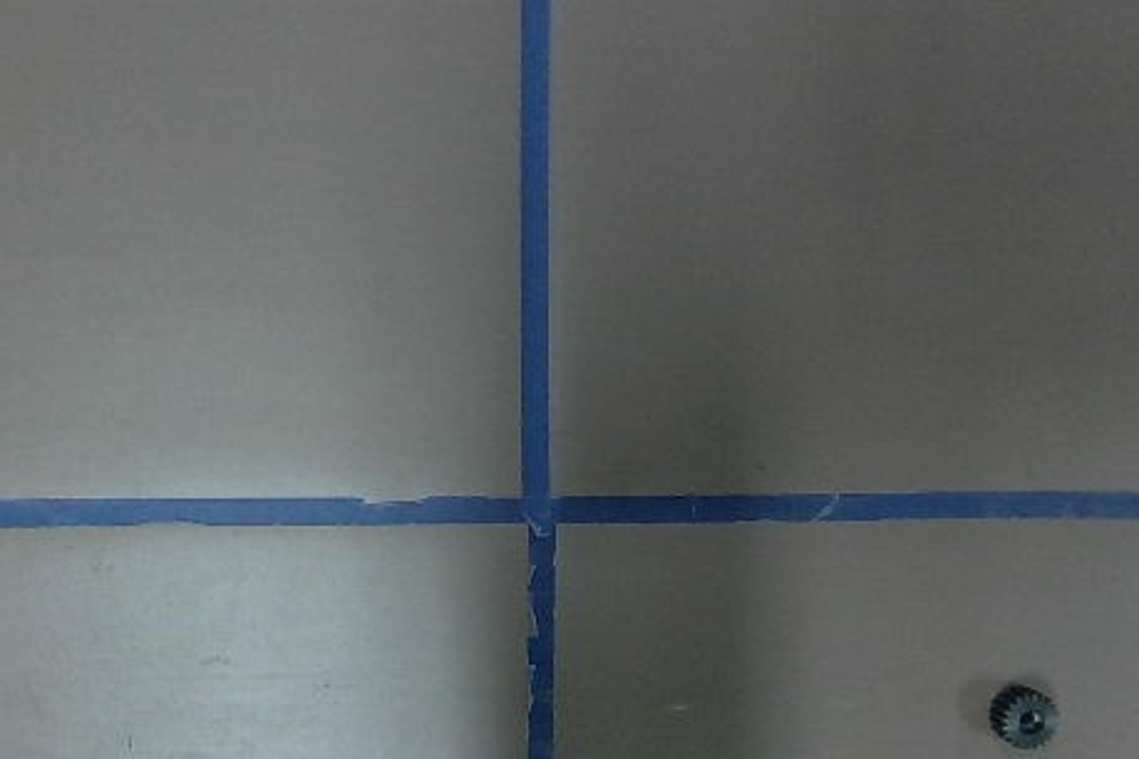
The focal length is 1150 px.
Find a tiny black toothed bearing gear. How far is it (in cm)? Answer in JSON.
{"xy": [1026, 718], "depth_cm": 42.5}
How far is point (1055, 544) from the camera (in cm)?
41.6
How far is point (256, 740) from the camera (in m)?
0.427
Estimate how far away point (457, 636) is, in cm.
42.1
